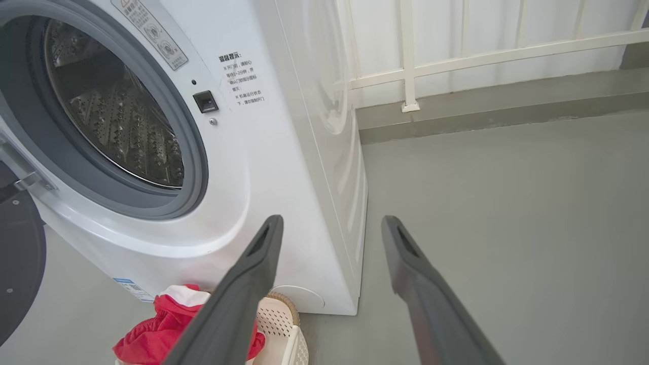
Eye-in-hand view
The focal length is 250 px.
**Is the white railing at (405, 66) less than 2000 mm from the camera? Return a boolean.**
True

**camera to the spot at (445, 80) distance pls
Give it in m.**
In camera coordinates, the spot at (445, 80) has a depth of 1.143 m.

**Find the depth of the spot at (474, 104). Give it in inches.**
Measured from the camera, the spot at (474, 104) is 40.1 in away.

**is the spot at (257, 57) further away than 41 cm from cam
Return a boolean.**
False

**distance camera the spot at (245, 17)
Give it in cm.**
The camera is separated from the spot at (245, 17) by 20.9 cm.

